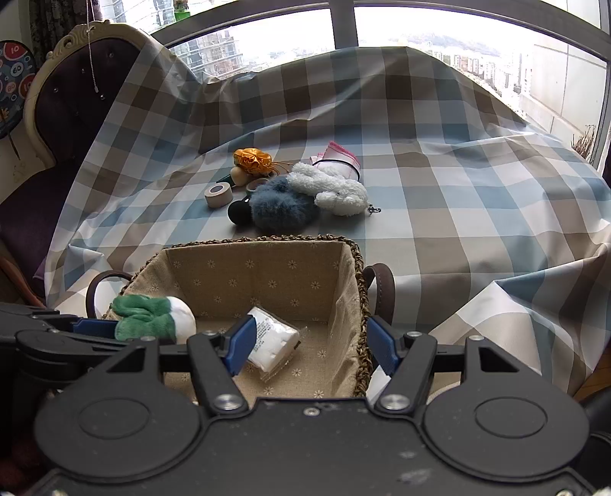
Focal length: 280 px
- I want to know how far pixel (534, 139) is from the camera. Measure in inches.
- Maybe 17.9 in.
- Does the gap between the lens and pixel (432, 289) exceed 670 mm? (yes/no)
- No
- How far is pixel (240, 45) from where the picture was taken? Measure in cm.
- Close to 76.5 cm.
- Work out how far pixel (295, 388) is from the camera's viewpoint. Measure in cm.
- About 24.6 cm from the camera.
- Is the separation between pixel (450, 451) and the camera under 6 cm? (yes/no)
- Yes
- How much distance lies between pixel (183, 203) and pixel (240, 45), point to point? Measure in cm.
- 66.4 cm
